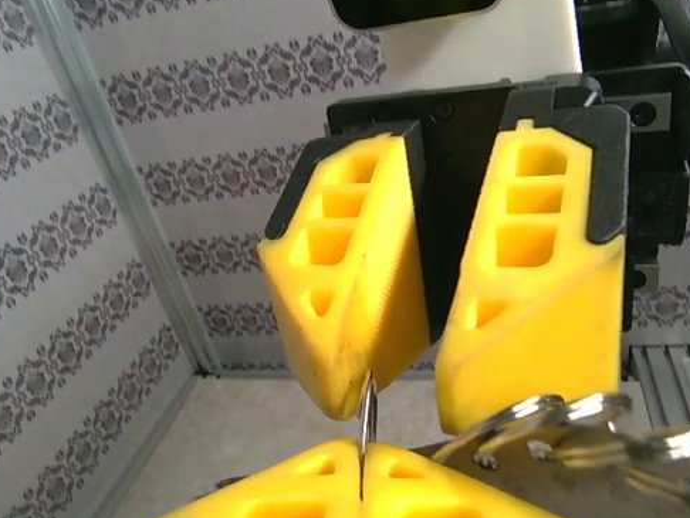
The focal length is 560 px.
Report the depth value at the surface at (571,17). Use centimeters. 13.3 centimeters
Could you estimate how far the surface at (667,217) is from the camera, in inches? 5.5 inches
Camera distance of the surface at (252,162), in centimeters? 81.6 centimeters
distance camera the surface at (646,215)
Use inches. 5.5 inches
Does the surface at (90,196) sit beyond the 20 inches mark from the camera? Yes
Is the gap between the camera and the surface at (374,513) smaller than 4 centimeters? No
